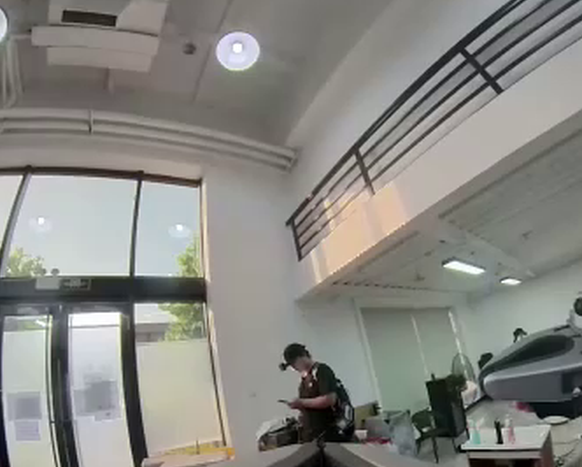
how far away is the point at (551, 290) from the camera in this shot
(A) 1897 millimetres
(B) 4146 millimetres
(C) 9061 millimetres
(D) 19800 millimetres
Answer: (B) 4146 millimetres
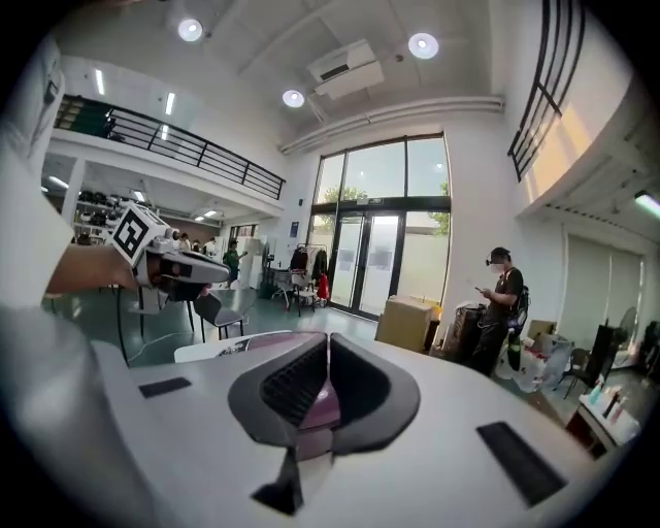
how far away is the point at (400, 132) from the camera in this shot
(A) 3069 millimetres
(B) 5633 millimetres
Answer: (A) 3069 millimetres
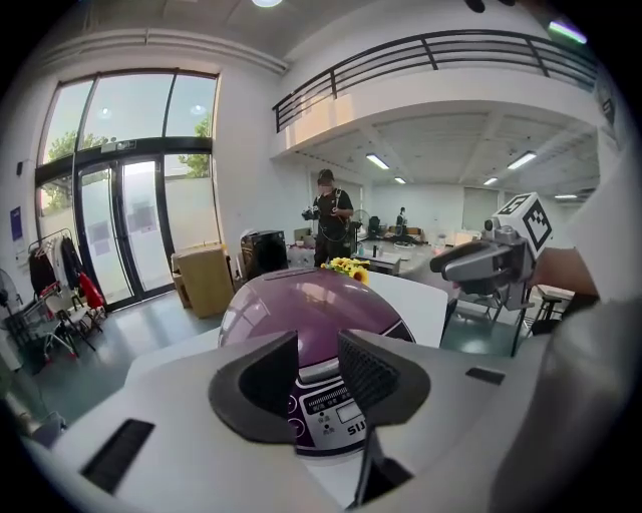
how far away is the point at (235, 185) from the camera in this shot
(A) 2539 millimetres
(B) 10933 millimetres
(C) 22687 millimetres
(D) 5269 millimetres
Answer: (A) 2539 millimetres
